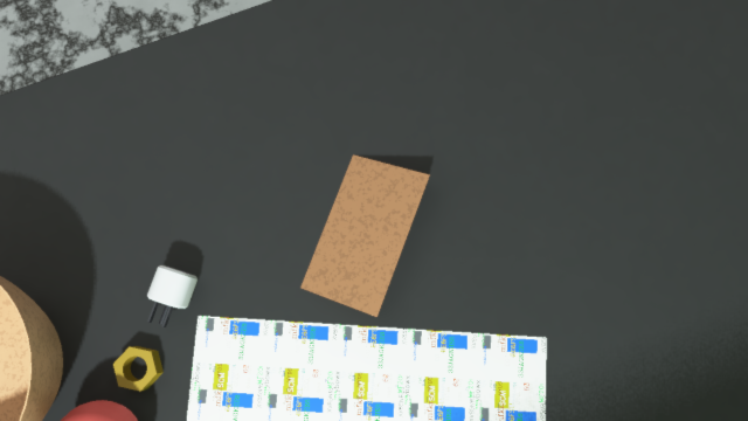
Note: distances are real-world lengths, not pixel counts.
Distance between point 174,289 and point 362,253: 6.1 inches
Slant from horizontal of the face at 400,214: 21 degrees
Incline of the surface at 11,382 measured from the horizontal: 0 degrees
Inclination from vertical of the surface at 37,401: 10 degrees
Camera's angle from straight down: 10 degrees
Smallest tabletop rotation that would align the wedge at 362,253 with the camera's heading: 23 degrees
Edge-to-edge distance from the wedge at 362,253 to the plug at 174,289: 3.4 inches
